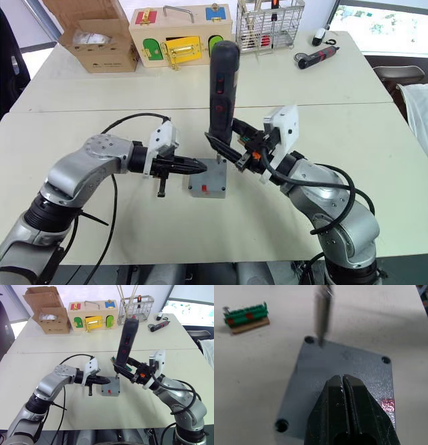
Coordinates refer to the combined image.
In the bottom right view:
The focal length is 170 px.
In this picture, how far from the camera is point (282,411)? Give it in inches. Around 3.9 in.
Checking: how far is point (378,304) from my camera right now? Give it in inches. Around 10.9 in.
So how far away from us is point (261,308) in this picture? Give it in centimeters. Around 19.7 cm.
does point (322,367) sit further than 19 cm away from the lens Nope.
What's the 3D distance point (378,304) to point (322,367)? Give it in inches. Around 8.4 in.
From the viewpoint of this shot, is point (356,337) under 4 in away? Nope.
